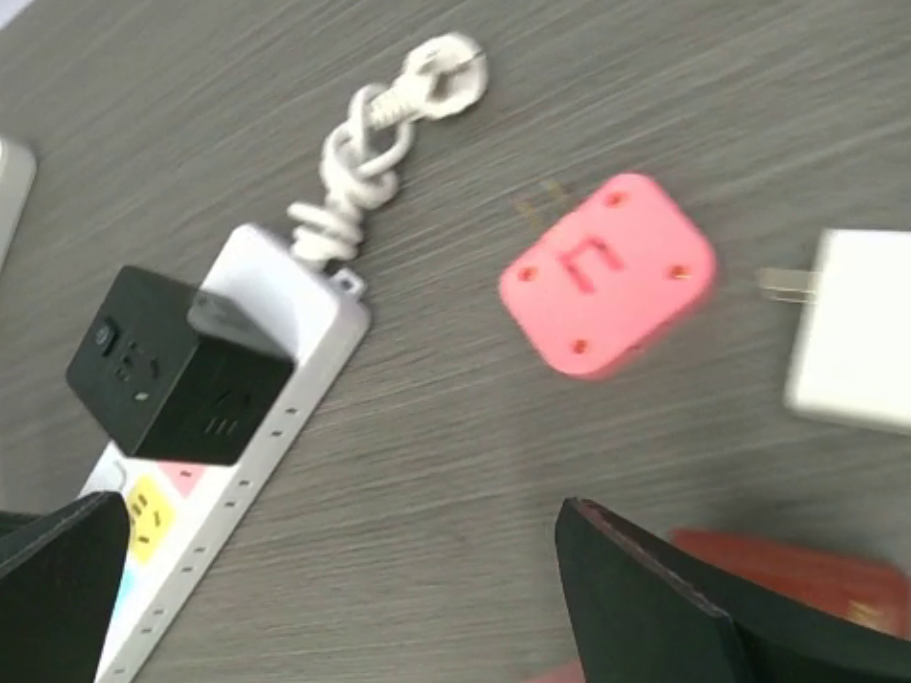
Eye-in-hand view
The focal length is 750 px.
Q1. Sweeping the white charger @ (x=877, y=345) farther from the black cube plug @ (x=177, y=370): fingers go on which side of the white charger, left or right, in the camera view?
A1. left

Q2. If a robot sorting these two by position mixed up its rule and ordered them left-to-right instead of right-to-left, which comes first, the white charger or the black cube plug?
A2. the black cube plug

